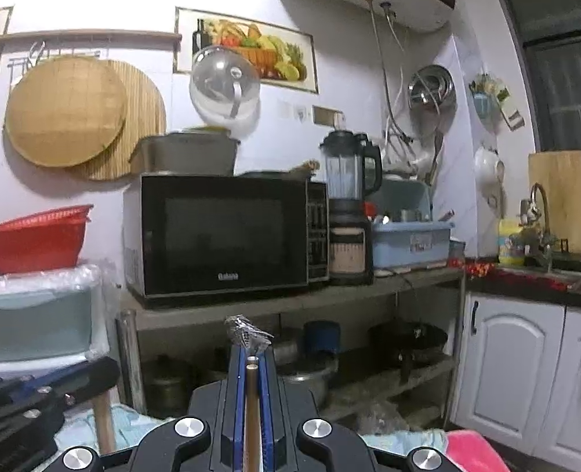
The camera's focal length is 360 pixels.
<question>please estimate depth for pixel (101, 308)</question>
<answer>67.9 centimeters.</answer>
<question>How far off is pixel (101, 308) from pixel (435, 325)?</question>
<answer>About 123.4 centimeters, straight-line.</answer>
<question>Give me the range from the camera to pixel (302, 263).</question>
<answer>84.6 centimeters.</answer>
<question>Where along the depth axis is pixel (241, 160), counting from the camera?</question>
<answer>Looks like 117.4 centimeters.</answer>
